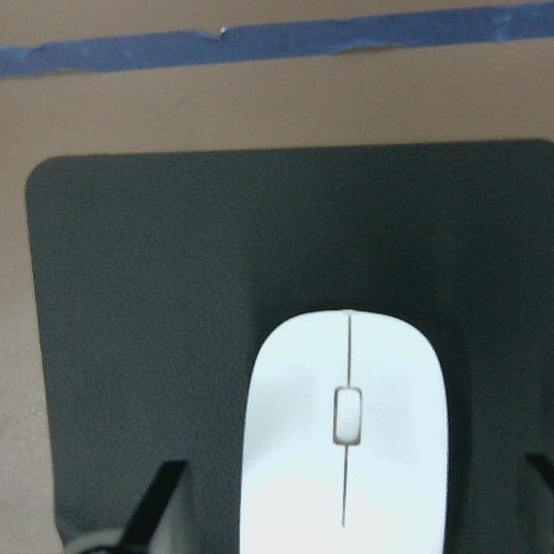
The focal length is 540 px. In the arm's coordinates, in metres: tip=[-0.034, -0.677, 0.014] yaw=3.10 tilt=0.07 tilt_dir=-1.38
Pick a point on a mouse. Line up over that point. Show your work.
Mouse: pixel (346, 433)
Going straight down, the gripper lands at: (351, 470)
Offset right in the image: about -0.002 m
Offset up in the image: about 0.016 m
Image right, in the arm's axes = (cos(yaw), sin(yaw)) = (cos(3.10), sin(3.10)) = (-0.999, 0.042)
Image up, in the arm's axes = (-sin(yaw), cos(yaw)) = (-0.042, -0.999)
Move = offset right * image right + offset up * image up = -0.002 * (-0.999, 0.042) + 0.016 * (-0.042, -0.999) = (0.001, -0.016) m
Target = tip + move = (-0.034, -0.677) + (0.001, -0.016) = (-0.033, -0.693) m
Distance to move = sqrt(0.001^2 + (-0.016)^2) = 0.016 m
Lined up before moving (within 0.02 m)? 0.016 < 0.02, so yes
